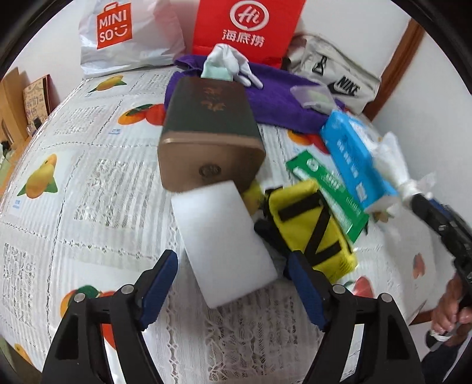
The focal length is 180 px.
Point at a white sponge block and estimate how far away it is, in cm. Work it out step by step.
Location: (221, 242)
Endpoints: (187, 254), (253, 227)
Size in the image = √((253 − 187)² + (254 − 227)²) = 71 px
True size ≈ 4.8 cm
Depth = focal length × true size / size in the image = 180 × 4.8 / 71 = 12.2 cm
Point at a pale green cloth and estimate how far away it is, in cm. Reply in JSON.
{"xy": [214, 72], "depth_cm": 23.0}
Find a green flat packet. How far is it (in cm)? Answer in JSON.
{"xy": [327, 189], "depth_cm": 19.6}
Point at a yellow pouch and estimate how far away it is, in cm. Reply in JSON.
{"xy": [312, 230], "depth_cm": 15.0}
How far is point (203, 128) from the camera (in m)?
0.120
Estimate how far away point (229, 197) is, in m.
0.131
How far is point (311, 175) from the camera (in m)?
0.202
